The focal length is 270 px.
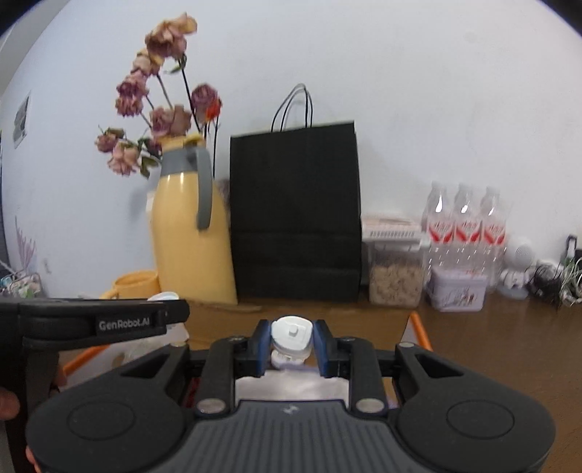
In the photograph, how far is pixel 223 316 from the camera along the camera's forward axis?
1.146 feet

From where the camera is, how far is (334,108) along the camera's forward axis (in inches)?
20.22

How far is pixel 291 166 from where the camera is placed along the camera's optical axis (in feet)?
1.558

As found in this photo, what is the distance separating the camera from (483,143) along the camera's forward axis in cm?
43.5

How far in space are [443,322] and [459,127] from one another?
1.327ft

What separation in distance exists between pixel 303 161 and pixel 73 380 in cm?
47.4

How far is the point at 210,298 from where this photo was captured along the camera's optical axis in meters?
0.441

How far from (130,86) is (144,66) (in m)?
0.068

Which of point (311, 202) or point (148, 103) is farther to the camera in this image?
point (148, 103)

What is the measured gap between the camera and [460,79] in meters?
0.405

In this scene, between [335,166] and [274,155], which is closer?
[335,166]

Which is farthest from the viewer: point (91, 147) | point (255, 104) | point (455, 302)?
point (91, 147)

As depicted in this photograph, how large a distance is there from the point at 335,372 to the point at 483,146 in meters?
0.604

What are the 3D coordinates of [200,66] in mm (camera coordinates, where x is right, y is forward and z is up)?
(-244, 558, 527)

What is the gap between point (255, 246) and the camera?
532 mm

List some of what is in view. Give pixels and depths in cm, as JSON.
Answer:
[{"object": "small white capped bottle", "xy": [292, 337], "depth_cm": 12.1}]

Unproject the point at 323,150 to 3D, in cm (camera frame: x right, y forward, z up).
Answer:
(5.6, 44.3, 19.6)

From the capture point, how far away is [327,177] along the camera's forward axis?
453 millimetres
